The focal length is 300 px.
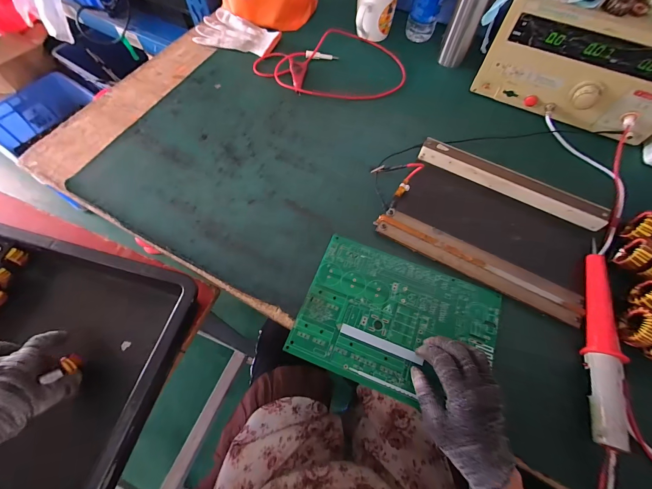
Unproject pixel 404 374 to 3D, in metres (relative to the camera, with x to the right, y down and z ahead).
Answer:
(0.098, 0.162, 0.368)

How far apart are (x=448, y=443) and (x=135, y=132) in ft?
2.161

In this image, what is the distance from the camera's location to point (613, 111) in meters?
0.519

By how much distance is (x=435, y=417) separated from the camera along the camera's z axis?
313 millimetres

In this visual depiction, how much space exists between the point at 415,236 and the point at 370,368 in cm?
19.9

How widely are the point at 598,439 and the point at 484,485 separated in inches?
6.07

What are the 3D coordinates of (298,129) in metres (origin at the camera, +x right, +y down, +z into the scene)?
(-0.050, -0.213, 0.547)

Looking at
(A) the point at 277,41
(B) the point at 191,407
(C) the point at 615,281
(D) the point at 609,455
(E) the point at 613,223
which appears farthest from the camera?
(B) the point at 191,407

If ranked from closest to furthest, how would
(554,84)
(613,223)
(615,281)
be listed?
(615,281) → (613,223) → (554,84)

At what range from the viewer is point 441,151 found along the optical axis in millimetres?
495

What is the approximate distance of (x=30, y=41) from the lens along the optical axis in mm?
1324

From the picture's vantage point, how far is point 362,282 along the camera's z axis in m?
0.422

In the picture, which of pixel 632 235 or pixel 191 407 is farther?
pixel 191 407

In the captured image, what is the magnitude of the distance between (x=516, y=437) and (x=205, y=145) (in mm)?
639

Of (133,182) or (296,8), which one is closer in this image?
(133,182)

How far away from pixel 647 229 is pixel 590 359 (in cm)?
22.1

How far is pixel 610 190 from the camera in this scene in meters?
0.487

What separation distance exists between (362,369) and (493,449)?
15.0 centimetres

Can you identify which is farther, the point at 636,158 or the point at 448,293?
the point at 636,158

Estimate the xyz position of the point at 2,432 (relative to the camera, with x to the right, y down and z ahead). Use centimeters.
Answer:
(-29.6, 17.2, 27.0)

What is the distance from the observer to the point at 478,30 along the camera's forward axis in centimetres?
59.0

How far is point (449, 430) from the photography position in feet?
0.982

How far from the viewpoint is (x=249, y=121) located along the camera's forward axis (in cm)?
55.1
